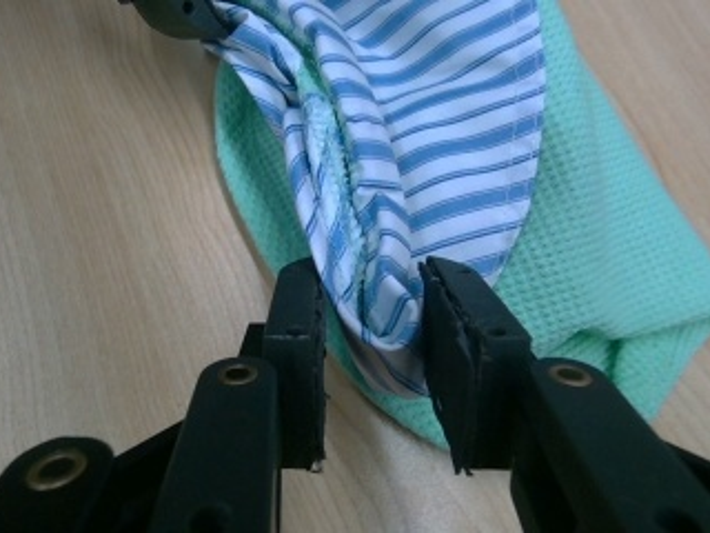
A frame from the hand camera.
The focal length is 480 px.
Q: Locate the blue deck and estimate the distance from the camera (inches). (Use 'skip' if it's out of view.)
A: skip
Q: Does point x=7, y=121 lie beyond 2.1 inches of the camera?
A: yes
